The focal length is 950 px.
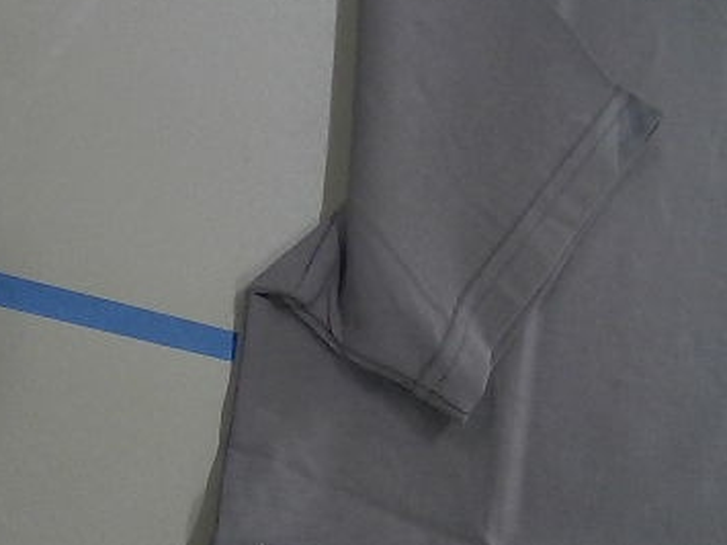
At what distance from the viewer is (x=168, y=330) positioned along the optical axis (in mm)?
303

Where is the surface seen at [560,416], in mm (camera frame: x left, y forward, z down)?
(-74, 360, 55)

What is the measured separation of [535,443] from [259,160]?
144 millimetres

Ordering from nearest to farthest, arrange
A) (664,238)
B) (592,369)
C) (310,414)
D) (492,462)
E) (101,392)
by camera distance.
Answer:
(101,392), (310,414), (492,462), (592,369), (664,238)

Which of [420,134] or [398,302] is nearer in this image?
[398,302]

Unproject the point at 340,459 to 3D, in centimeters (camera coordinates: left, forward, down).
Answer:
(0.8, 31.7, 6.3)

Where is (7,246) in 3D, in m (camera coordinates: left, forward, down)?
(0.108, 0.287, -0.008)

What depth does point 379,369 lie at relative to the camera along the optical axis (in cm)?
32.5

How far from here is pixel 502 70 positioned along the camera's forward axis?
38.4 cm

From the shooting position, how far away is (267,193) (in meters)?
0.33

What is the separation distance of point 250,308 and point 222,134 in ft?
0.20

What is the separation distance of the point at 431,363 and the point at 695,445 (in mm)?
130

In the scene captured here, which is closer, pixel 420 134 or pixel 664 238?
pixel 420 134

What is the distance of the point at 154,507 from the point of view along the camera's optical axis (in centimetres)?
28.9

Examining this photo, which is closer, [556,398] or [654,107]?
[556,398]

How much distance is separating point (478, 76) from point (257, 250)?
120 millimetres

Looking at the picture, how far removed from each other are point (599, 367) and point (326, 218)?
12.5 centimetres

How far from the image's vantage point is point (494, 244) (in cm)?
36.2

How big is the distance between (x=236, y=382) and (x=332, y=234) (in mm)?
63

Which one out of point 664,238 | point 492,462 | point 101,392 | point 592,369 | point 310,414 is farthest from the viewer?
point 664,238

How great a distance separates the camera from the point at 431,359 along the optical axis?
0.33 m

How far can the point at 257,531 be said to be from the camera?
29.8 centimetres

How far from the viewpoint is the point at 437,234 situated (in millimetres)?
351
